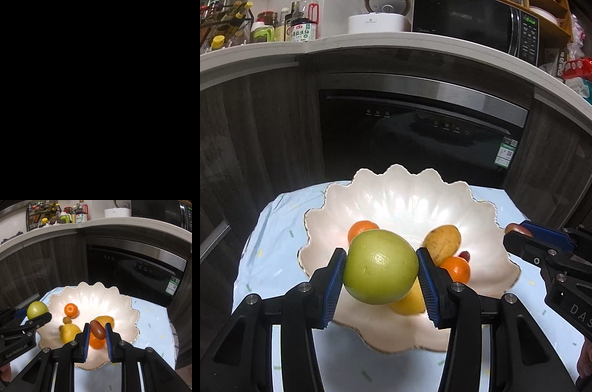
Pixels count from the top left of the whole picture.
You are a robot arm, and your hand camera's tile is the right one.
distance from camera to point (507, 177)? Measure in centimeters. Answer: 46.5 cm from the camera.
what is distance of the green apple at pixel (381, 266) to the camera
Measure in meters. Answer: I'd say 0.089 m.
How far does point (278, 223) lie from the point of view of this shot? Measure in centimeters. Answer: Roughly 26.8 cm.
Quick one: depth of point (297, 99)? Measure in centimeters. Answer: It's roughly 45.1 cm from the lens.
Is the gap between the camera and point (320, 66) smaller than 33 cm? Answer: No
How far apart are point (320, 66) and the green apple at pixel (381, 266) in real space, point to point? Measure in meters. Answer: roughly 0.576 m
